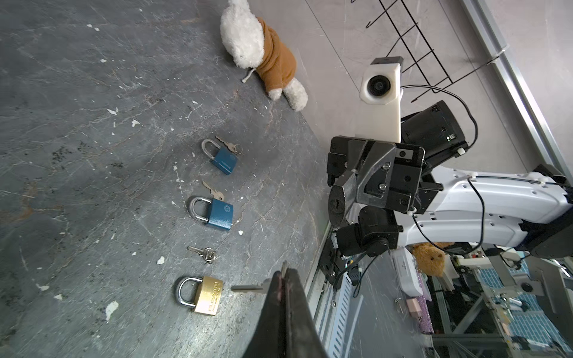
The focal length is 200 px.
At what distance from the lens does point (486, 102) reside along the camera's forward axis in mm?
519

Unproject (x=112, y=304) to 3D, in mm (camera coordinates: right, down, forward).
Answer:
(-158, 115, 182)

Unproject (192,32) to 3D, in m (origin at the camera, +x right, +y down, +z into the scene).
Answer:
(-0.202, -0.276, 0.430)

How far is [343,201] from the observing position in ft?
0.465

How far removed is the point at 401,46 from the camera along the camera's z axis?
1.788 feet

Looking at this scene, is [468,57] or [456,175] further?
[468,57]

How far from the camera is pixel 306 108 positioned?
0.729m

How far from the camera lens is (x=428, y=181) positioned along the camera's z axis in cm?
31.9

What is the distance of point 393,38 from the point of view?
0.551 m

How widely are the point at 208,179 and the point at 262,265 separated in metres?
0.152

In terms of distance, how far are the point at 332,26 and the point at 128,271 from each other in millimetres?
713

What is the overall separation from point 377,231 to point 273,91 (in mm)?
407

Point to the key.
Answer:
(248,288)

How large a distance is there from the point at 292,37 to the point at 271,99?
0.257 m

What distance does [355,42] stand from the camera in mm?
598

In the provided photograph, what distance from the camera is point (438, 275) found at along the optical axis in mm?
855

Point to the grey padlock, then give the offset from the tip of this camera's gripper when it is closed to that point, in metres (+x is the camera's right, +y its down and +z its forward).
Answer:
(337, 201), offset (0.038, -0.029, 0.051)

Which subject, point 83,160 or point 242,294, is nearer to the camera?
point 83,160

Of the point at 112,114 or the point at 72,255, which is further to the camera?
the point at 112,114
